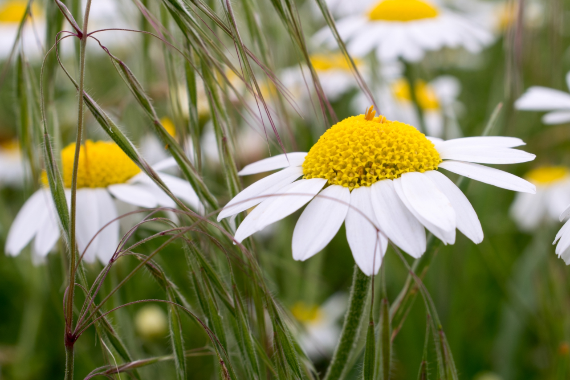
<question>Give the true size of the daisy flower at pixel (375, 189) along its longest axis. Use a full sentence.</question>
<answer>In real life, the daisy flower at pixel (375, 189) is about 1.2 inches long.</answer>
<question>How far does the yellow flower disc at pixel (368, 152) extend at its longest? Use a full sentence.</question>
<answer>The longest measurement of the yellow flower disc at pixel (368, 152) is around 0.5 inches.</answer>
